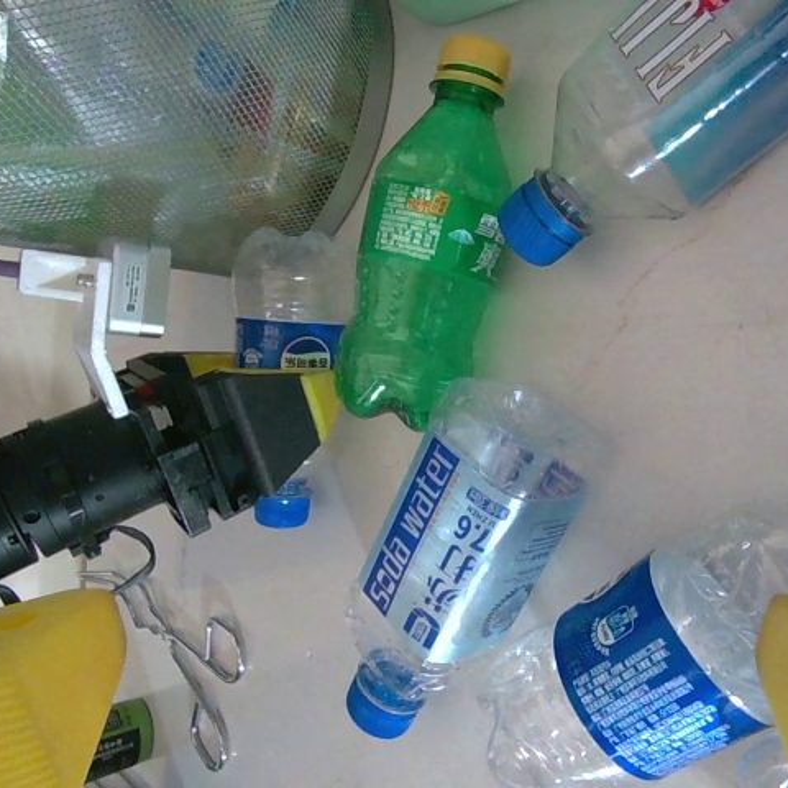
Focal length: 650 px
claw alignment to the crushed blue-label bottle @ <649, 672>:
Right by 58 millimeters, down by 77 millimeters
jaw alignment to the bin @ <156, 115>:
Left by 118 millimeters, up by 56 millimeters
the crushed blue-label bottle @ <649, 672> depth along approach from the gripper tips:
56 millimeters
